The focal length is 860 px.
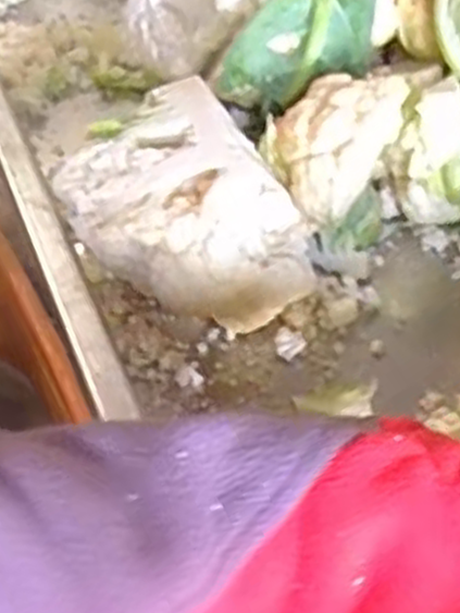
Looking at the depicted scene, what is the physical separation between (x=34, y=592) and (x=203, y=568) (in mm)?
49

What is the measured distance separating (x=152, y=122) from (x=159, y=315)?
108 millimetres

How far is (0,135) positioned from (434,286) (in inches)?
10.91

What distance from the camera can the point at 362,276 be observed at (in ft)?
1.669

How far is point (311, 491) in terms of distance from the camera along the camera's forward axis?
0.882 ft

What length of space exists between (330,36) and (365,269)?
0.138 meters

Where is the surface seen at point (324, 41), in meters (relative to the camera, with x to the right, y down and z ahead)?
(0.055, -0.155, 0.514)

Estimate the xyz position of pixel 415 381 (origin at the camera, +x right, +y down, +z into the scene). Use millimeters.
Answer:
(98, 40, 464)

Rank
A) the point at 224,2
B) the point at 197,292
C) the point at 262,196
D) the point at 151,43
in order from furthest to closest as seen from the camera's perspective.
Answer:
the point at 151,43, the point at 224,2, the point at 262,196, the point at 197,292

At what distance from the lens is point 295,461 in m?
0.272

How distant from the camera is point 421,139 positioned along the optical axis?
1.653 feet

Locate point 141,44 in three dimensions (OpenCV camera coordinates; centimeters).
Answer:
(-6.5, -19.3, 63.7)

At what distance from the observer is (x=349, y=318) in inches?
19.35

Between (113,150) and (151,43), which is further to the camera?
(151,43)

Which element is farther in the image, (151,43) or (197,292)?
(151,43)

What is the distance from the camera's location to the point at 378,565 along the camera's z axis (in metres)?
0.270

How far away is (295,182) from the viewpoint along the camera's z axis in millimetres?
491

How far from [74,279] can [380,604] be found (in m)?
0.242

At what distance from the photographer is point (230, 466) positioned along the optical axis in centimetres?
27.4

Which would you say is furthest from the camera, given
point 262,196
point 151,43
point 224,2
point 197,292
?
point 151,43

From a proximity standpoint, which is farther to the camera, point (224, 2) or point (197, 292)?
point (224, 2)

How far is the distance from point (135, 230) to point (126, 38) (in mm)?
284

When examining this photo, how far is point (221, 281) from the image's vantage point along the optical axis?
16.52 inches
